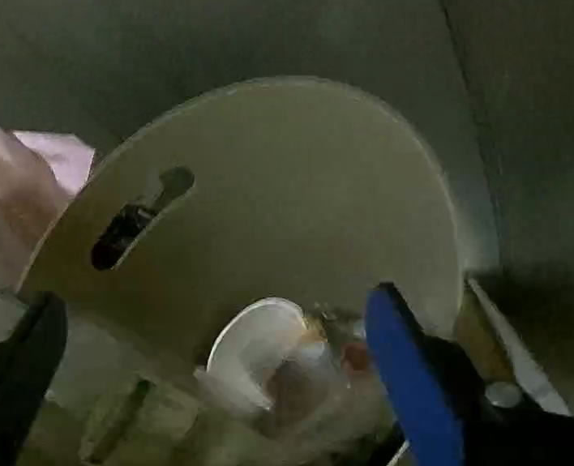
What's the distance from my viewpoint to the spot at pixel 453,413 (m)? 0.078 m
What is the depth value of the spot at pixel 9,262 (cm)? 32.3 cm
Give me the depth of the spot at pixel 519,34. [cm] 24.5 cm
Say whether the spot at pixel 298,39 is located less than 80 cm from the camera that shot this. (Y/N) Y
